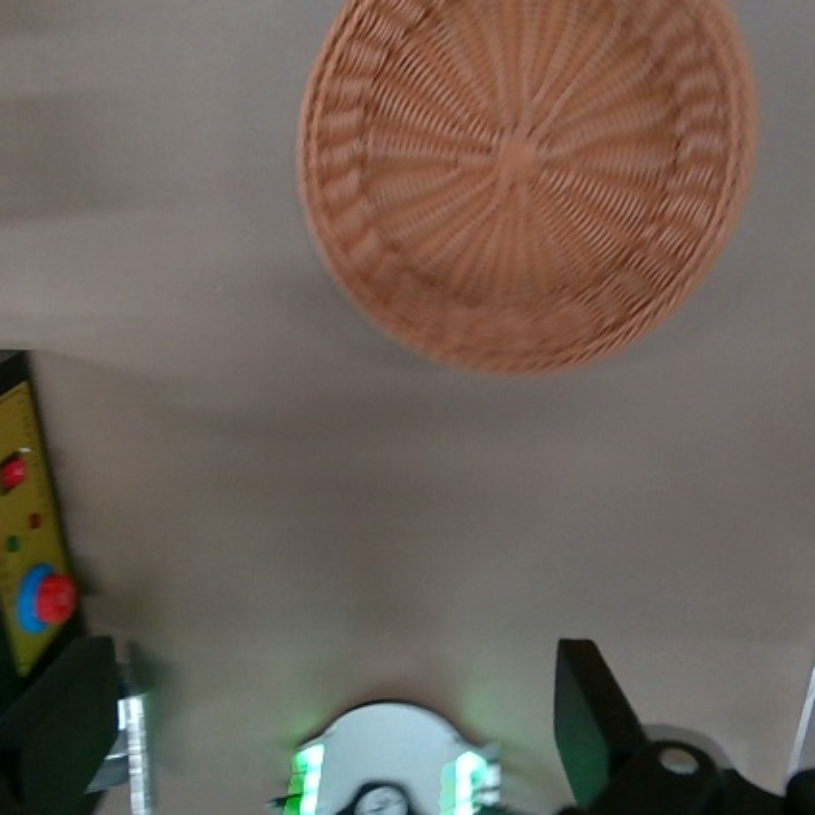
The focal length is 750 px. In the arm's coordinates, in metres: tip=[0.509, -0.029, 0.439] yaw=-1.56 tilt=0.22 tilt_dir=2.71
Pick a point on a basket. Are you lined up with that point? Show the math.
Basket: pixel (527, 147)
Going straight down, the gripper lands at: (429, 280)
Gap right in the picture ~ 0.069 m
Gap up in the picture ~ 0.094 m
Picture right, in the arm's axes = (cos(yaw), sin(yaw)) = (cos(-1.56), sin(-1.56)) = (0.011, -1.000)
Picture up, in the arm's axes = (-sin(yaw), cos(yaw)) = (1.000, 0.011)
Move = gap right * picture right + gap up * picture up = 0.069 * (0.011, -1.000) + 0.094 * (1.000, 0.011) = (0.095, -0.068) m
Goal = tip + move = (0.509, -0.029) + (0.095, -0.068) = (0.604, -0.097) m
Length of the move = sqrt(0.095**2 + (-0.068)**2) = 0.117 m
Lined up (within 0.02 m)? 0.117 >= 0.02, so no
